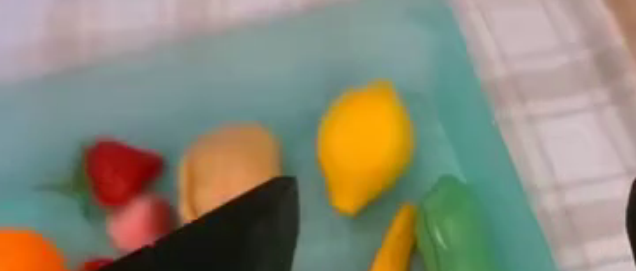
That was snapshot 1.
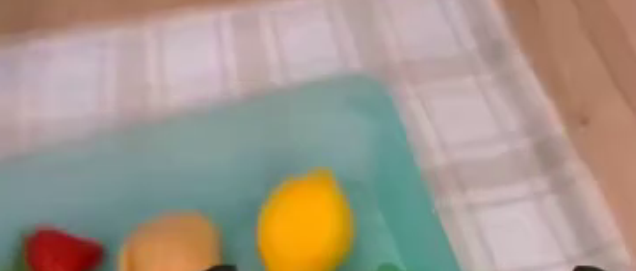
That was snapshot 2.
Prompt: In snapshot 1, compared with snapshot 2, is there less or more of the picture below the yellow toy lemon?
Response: more

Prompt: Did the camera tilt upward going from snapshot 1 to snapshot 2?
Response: yes

